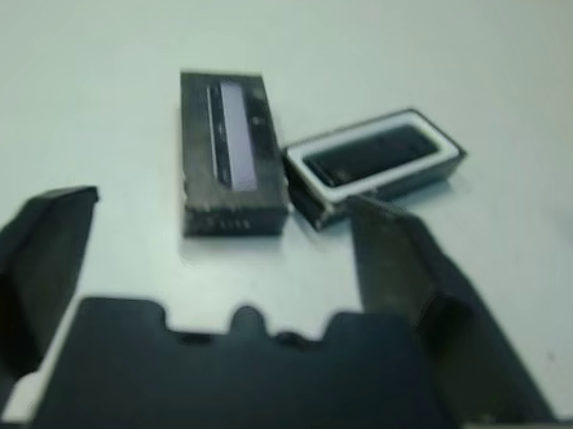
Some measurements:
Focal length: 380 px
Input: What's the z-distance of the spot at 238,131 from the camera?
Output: It's roughly 213 mm from the lens.
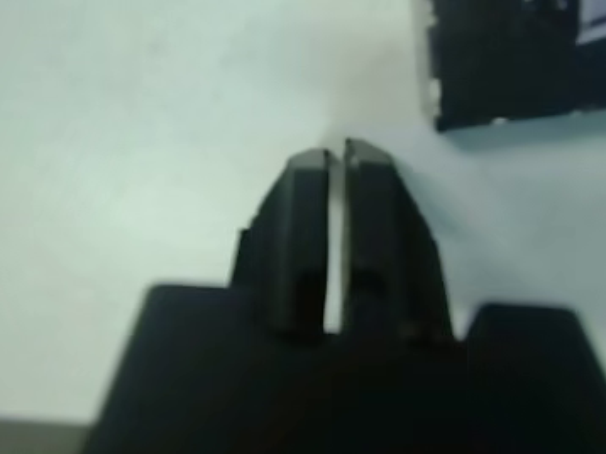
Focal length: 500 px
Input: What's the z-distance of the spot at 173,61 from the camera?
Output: It's roughly 116 mm from the lens.
